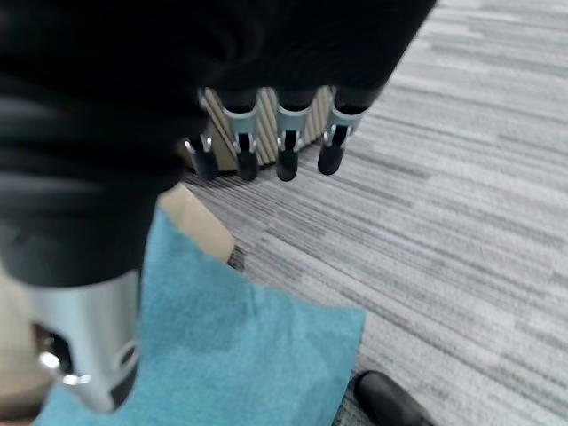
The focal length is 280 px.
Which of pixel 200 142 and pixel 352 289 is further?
pixel 352 289

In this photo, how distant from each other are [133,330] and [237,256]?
487 mm

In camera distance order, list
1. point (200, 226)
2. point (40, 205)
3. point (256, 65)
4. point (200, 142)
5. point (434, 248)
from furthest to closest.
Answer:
point (434, 248) → point (200, 226) → point (200, 142) → point (256, 65) → point (40, 205)

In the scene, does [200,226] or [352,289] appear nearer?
[200,226]

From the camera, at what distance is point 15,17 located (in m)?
0.041

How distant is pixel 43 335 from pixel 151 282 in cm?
22.9

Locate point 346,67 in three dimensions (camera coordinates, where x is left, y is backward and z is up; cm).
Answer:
(-2.0, -7.6, 4.3)

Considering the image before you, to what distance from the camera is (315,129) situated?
59.4 centimetres

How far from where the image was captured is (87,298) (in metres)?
0.061

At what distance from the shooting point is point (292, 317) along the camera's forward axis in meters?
0.375

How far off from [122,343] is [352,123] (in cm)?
12.0

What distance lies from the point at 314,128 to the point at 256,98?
503 mm

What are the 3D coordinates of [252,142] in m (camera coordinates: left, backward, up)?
(0.010, -0.158, 0.047)

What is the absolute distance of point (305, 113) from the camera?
133mm

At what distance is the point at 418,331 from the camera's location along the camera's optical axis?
42.6 cm

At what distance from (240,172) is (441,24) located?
819 millimetres

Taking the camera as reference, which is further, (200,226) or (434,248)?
(434,248)

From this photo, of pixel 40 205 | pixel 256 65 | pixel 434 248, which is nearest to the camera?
pixel 40 205

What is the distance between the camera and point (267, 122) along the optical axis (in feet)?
1.705

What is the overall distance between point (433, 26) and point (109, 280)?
92.6 centimetres

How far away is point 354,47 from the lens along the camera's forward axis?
7.0 centimetres

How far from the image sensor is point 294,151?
0.164 m

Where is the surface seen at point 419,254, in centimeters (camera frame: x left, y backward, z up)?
(-25.1, -47.4, -4.7)
